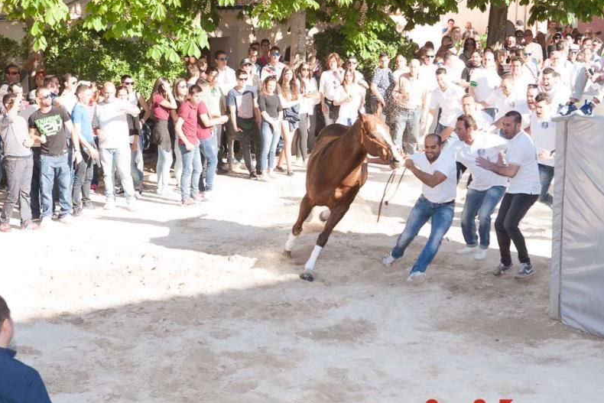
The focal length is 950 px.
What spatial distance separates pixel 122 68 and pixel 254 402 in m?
10.4

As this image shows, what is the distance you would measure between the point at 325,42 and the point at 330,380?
1362 cm

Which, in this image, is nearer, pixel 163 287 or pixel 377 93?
pixel 163 287

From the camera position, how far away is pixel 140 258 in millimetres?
11447

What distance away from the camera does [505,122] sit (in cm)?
1060

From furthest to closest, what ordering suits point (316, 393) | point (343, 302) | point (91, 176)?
point (91, 176)
point (343, 302)
point (316, 393)

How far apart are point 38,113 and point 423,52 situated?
815 cm

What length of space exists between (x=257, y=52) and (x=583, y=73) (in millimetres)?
9880

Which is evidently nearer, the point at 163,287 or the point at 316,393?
the point at 316,393

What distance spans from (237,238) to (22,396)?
27.1ft

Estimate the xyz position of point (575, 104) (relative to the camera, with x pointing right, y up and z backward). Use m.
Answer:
(2.81, 1.00, -9.68)

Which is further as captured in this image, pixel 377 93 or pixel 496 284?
pixel 377 93

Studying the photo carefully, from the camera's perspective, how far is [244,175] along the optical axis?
1684 centimetres

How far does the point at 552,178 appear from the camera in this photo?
1250cm

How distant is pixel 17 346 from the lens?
848 cm

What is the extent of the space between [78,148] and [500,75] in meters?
8.35

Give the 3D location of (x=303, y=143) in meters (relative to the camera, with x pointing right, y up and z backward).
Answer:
(0.04, 1.07, -17.40)

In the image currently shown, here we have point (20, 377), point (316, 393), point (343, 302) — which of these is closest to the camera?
point (20, 377)

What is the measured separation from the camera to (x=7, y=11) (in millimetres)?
14977

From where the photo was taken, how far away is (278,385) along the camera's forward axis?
7731mm

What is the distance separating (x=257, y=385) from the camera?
7.73 m

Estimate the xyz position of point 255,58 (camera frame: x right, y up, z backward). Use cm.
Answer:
(-90, 279, -1850)

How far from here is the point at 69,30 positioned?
16875 millimetres
